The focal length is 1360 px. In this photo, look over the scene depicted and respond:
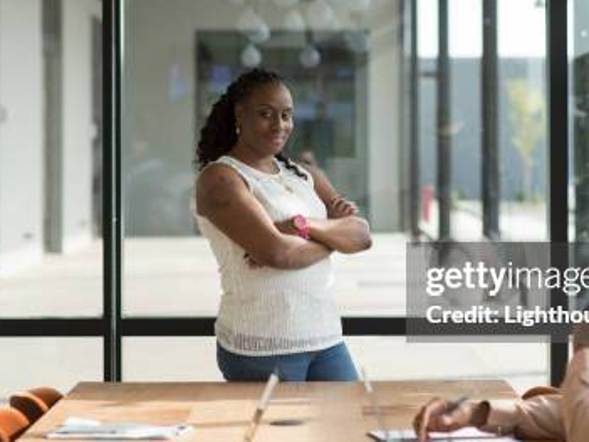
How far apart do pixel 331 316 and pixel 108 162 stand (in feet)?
5.50

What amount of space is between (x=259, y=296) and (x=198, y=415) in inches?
22.1

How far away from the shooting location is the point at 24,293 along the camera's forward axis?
19.2ft

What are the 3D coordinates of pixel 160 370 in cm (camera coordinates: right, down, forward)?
(-55, 61, 562)

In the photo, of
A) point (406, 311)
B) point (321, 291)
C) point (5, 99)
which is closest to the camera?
point (321, 291)

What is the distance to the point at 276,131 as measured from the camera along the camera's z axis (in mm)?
4311

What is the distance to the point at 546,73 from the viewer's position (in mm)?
5684

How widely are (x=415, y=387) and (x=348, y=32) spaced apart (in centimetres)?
248

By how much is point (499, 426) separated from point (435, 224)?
297 cm

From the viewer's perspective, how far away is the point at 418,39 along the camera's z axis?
6083 millimetres

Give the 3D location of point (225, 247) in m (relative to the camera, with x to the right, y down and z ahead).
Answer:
(-0.21, 0.08, 4.21)

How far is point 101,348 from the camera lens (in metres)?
5.63

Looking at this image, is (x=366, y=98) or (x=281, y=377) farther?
(x=366, y=98)

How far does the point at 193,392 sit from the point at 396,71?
2.66 m

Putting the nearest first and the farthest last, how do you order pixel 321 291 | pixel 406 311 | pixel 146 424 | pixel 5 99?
pixel 146 424 < pixel 321 291 < pixel 406 311 < pixel 5 99

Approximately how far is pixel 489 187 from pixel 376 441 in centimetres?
312

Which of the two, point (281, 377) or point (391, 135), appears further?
point (391, 135)

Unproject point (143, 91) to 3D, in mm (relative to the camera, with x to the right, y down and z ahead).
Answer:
(-661, -565, 5940)

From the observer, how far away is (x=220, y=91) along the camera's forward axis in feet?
20.2

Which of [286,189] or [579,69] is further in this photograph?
[579,69]

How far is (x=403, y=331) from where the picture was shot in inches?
219

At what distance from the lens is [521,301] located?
5.74 meters

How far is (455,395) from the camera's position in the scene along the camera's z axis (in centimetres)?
397
